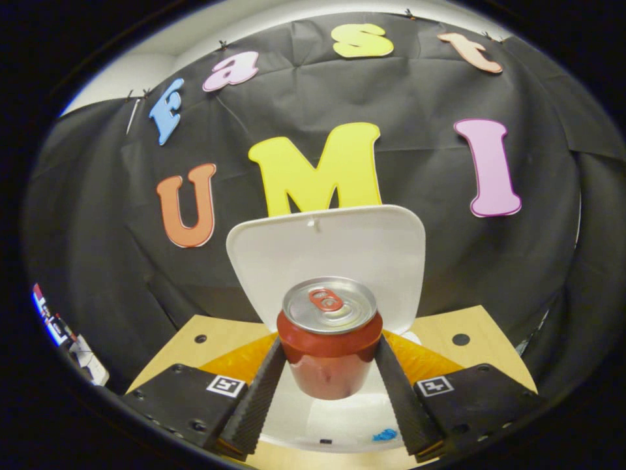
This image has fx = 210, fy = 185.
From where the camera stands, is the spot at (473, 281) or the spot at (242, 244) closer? spot at (242, 244)
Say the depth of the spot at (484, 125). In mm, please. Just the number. 322
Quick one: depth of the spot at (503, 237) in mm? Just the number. 403
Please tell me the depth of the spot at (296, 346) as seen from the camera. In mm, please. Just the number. 101
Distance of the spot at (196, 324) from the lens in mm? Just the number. 703
